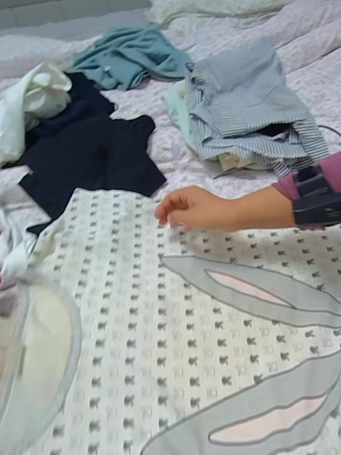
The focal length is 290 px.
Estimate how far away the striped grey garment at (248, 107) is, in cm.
63.0
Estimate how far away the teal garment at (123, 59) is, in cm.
91.4
